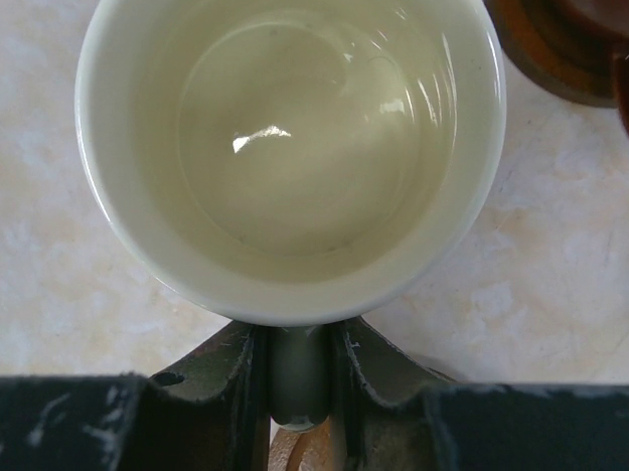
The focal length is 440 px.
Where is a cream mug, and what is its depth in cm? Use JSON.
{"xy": [291, 109], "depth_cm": 11.9}
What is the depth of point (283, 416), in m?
0.107
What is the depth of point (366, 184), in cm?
11.8
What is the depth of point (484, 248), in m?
0.188
